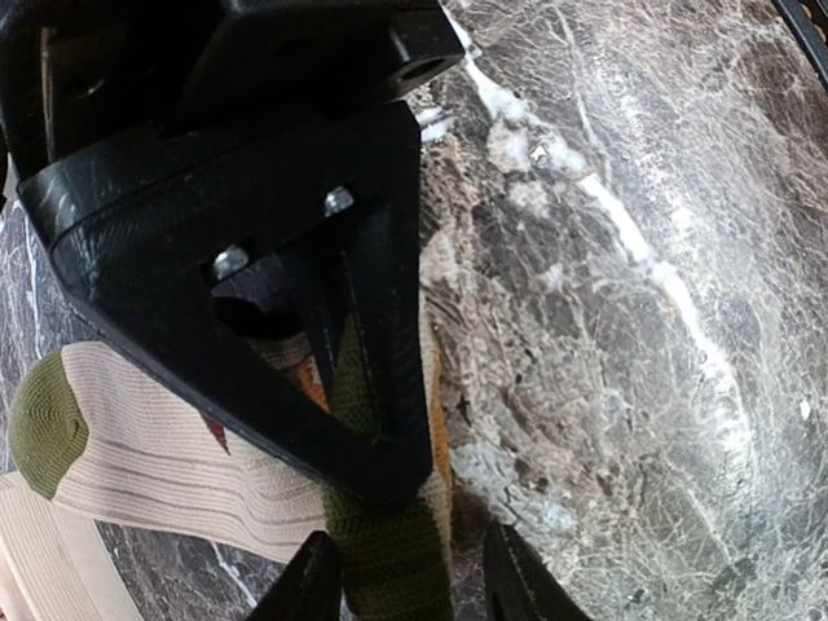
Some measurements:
how much left or right till im lined up with the beige knit sock at <58, 575>
In centimetres, please. Leave out the unit. Use signs: + is right. -> -16.1
Would a 3 cm advance of the TCP along its approach vector fall short of the beige knit sock at <58, 575>? (Y/N) -> N
How big a vertical shift, in the gripper's frame, aims the gripper at the beige knit sock at <58, 575> in centimetres? Leave out the unit. Positive means up. -> -7.8
